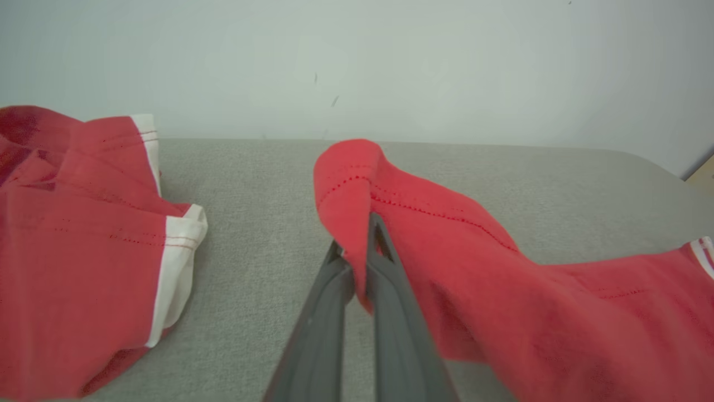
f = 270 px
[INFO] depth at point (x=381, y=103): 45.3 centimeters
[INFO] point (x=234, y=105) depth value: 40.5 centimeters
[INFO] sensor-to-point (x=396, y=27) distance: 37.8 centimeters
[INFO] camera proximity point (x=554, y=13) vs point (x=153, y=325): point (x=153, y=325)
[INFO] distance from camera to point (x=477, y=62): 43.9 centimeters
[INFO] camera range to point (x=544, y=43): 43.9 centimeters
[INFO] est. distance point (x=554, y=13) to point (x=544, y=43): 4.5 centimeters
